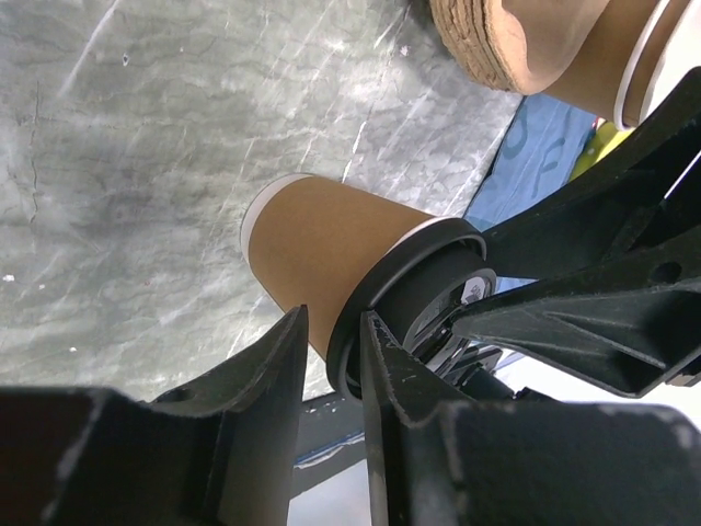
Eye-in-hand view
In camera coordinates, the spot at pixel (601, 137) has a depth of 18.6 inches.
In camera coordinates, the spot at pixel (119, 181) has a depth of 6.5 inches.
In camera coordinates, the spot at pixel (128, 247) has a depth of 7.1 inches.
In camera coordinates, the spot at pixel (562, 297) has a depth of 6.0 inches.
